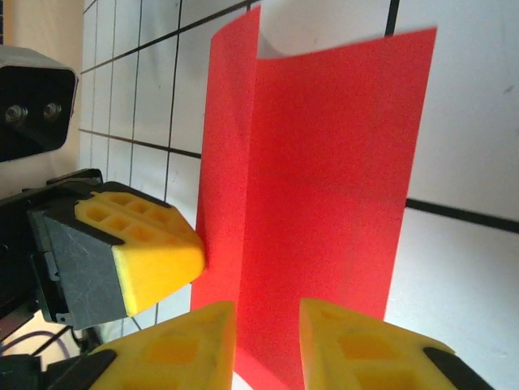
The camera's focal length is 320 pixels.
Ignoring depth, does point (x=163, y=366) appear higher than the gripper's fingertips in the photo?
no

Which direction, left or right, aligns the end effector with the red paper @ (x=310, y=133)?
right

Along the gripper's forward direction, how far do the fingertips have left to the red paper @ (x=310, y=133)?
3.5 inches

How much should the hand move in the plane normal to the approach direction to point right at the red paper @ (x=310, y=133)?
right by 0.9 inches; up by 1.2 inches

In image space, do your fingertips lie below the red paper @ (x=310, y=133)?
yes

